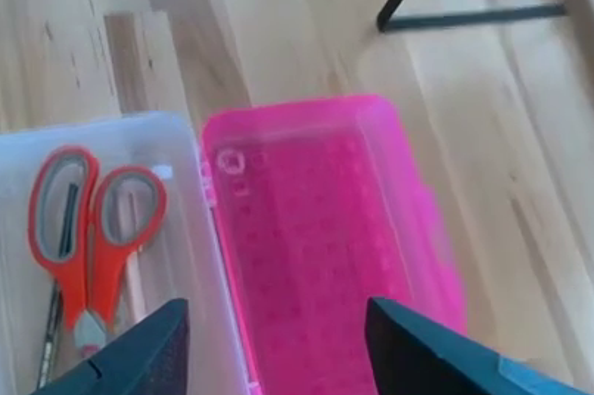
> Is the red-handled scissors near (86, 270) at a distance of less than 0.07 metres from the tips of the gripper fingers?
Nope.
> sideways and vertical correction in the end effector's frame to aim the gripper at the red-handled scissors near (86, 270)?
Left 0.094 metres, down 0.054 metres.
